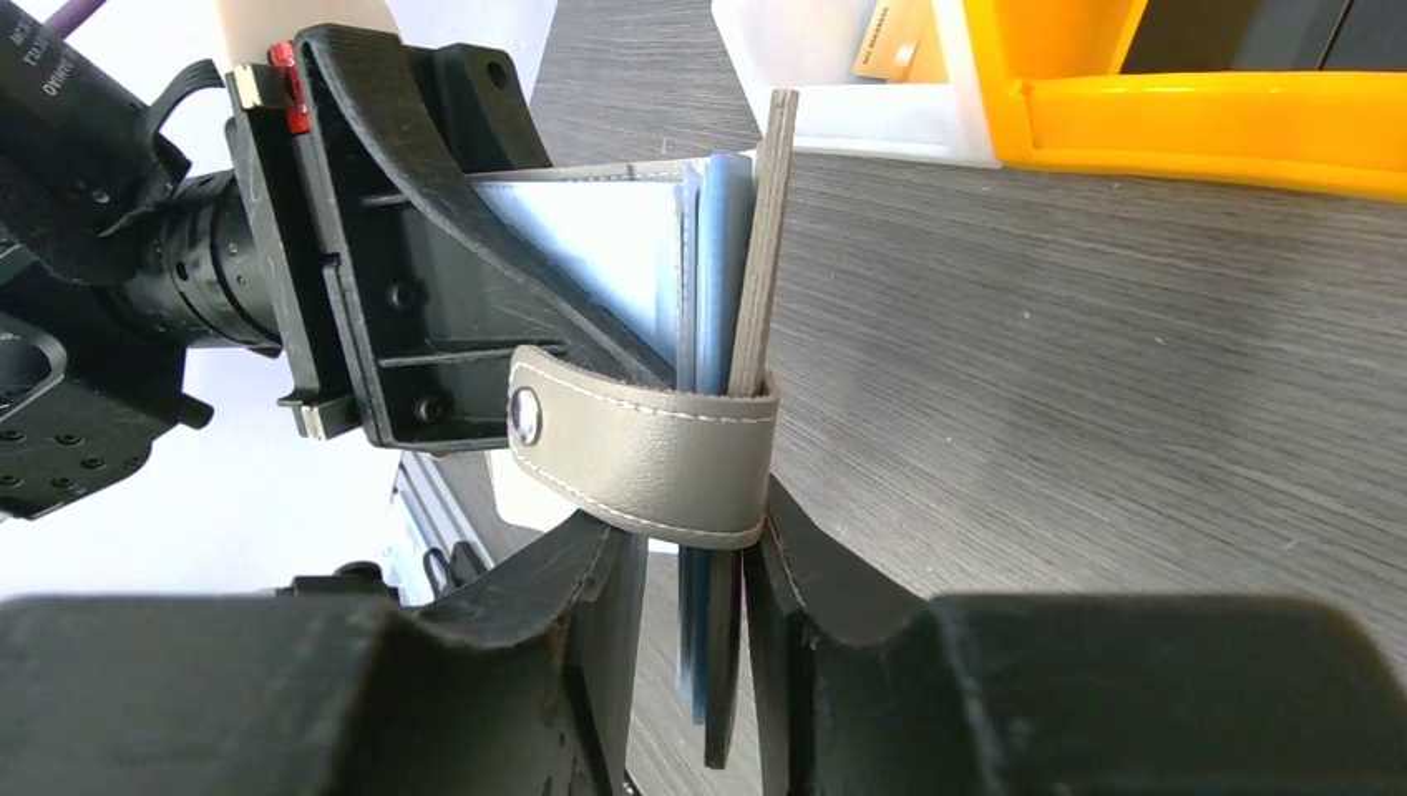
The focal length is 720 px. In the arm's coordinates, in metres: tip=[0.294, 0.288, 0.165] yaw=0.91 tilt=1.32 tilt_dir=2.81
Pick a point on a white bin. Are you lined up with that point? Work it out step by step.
White bin: at (788, 37)
Where the gripper would land if lowered vertically: (1042, 527)
Error right in the picture ≈ -0.056 m
Error up in the picture ≈ 0.207 m
Picture right, in the arm's axes = (cos(yaw), sin(yaw)) = (cos(0.91), sin(0.91)) = (0.614, 0.790)
Picture up, in the arm's axes = (-sin(yaw), cos(yaw)) = (-0.790, 0.614)
Move = error right × picture right + error up × picture up = -0.056 × (0.614, 0.790) + 0.207 × (-0.790, 0.614) = (-0.198, 0.083) m
New position = tip + move = (0.294, 0.288) + (-0.198, 0.083) = (0.096, 0.371) m
Distance to move = √((-0.198)² + 0.083²) = 0.215 m
Lined up (within 0.02 m)? 0.215 ≥ 0.02, so no
